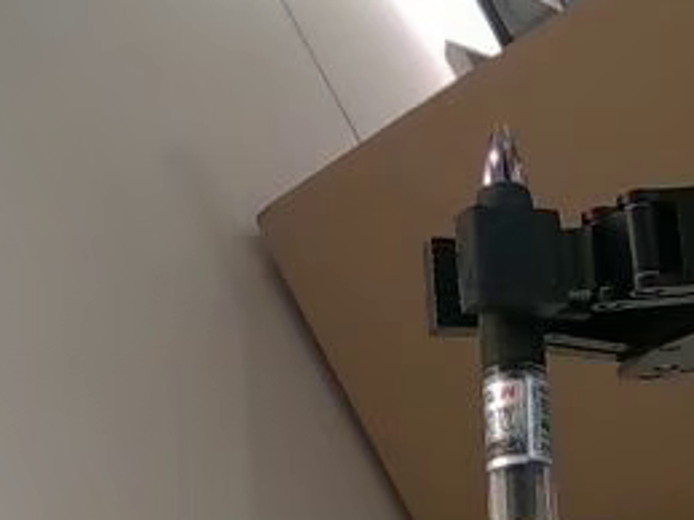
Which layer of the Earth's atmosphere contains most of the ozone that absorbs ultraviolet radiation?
Most of the ozone that absorbs ultraviolet radiation is found in the stratosphere.

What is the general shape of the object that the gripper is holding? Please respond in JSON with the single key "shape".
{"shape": "long and cylindrical, with a tapered tip"}

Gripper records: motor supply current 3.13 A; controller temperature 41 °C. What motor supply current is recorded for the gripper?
The recorded motor supply current is 3.13 A.

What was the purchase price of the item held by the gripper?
The photo cannot show that.

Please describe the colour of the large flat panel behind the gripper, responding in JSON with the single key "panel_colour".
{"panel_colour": "brown"}

In this picture, how far from the camera is the pen at (513, 457)?
16.5 centimeters

